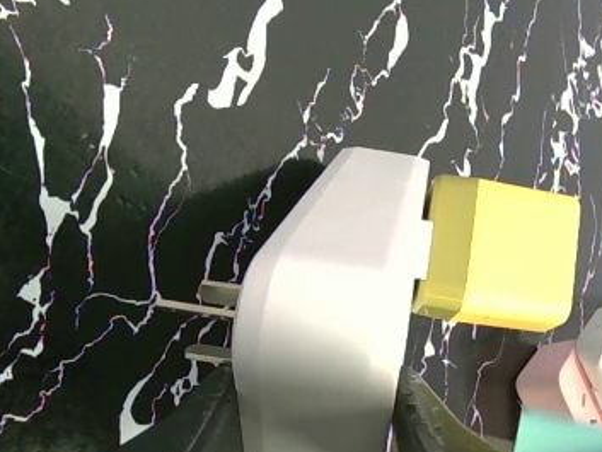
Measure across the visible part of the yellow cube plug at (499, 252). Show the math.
True size ~ 4.2 cm
Opposite edges: (489, 327), (509, 185)
Size in pixels = sqrt((509 - 489)**2 + (327 - 185)**2) = 143 px
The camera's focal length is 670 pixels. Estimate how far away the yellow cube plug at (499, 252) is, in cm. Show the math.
Distance from the camera = focal length * true size / size in pixels = 670 * 4.2 / 143 = 19.7 cm
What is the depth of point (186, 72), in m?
0.191
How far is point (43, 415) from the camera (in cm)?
16.0
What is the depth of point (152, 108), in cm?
18.2
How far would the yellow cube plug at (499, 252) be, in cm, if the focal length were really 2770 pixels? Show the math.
Distance from the camera = focal length * true size / size in pixels = 2770 * 4.2 / 143 = 81.4 cm
